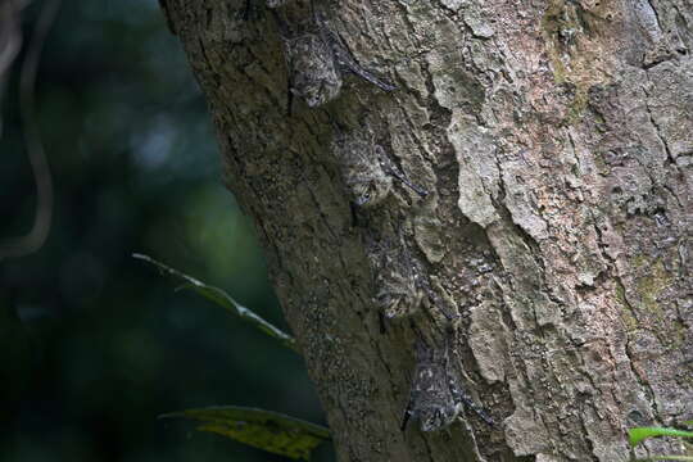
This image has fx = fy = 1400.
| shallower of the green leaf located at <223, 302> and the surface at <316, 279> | the surface at <316, 279> |
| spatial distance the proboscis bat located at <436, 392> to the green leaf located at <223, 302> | 26.5cm |
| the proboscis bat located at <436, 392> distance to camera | 71.8cm |
